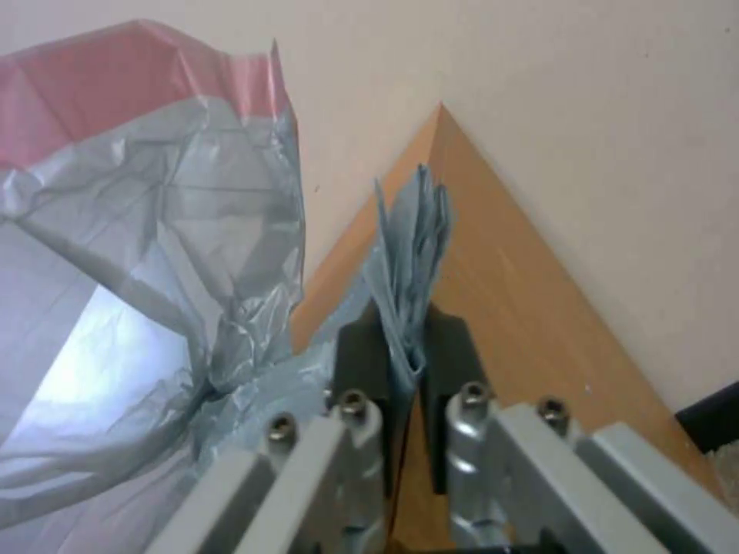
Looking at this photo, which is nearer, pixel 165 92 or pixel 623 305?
pixel 165 92

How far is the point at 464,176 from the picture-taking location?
315 mm

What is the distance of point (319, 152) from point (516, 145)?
21.0 cm

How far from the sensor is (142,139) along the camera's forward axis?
14.5cm

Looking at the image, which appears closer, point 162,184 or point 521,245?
point 162,184

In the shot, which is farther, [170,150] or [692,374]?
[692,374]

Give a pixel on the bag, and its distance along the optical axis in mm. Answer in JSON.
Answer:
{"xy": [154, 254], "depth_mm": 152}

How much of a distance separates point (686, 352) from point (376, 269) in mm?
472

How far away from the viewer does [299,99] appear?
0.408 metres

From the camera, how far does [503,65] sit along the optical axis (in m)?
0.354

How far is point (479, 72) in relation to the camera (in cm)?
36.1

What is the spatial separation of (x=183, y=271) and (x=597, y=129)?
14.72 inches

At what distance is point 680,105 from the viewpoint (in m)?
0.337

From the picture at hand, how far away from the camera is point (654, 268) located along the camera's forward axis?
1.307 ft

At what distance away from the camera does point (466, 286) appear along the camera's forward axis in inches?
8.23

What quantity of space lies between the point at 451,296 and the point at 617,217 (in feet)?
0.965

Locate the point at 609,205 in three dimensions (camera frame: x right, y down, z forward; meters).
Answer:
(0.245, -0.059, 0.383)

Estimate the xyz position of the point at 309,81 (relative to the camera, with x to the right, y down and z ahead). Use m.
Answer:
(-0.063, -0.160, 0.398)
